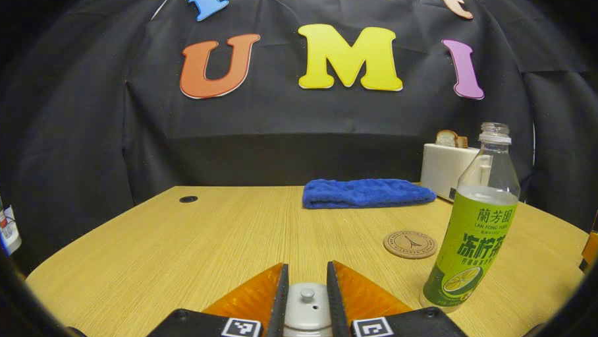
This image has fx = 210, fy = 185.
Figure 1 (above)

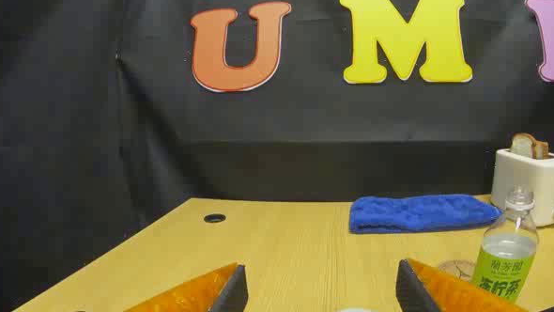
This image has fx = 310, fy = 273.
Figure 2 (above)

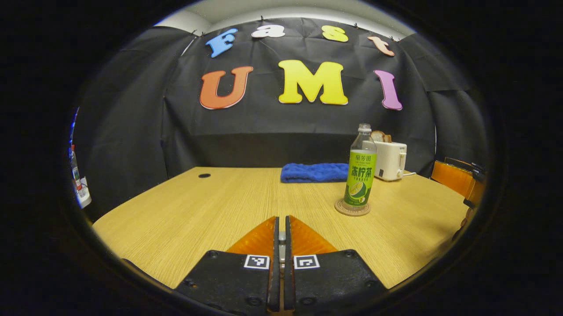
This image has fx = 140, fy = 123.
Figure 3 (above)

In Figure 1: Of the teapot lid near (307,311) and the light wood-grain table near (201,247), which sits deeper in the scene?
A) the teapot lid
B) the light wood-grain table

B) the light wood-grain table

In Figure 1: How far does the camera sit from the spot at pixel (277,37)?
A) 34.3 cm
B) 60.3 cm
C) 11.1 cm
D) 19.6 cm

B) 60.3 cm

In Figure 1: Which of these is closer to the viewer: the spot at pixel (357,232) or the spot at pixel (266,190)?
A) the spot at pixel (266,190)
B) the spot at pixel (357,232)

B) the spot at pixel (357,232)

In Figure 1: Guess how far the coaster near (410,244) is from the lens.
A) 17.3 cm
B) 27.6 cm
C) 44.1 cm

B) 27.6 cm

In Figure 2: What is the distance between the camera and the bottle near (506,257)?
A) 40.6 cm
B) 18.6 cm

B) 18.6 cm

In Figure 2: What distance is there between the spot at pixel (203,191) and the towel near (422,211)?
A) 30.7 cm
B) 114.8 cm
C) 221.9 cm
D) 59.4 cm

D) 59.4 cm

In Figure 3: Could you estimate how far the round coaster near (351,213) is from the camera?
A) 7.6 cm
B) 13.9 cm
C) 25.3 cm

C) 25.3 cm

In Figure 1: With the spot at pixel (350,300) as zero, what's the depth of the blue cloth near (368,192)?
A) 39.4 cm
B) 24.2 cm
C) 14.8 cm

A) 39.4 cm

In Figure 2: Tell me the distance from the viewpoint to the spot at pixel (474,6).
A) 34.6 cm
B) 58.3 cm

B) 58.3 cm

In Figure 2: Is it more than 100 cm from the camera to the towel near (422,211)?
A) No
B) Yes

A) No

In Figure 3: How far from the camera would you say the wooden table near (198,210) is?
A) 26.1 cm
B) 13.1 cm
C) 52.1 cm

A) 26.1 cm

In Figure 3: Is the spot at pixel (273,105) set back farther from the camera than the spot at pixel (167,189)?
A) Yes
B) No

A) Yes

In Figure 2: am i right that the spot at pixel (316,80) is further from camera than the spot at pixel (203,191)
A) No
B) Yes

A) No

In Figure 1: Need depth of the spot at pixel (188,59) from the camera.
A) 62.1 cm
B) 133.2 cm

A) 62.1 cm

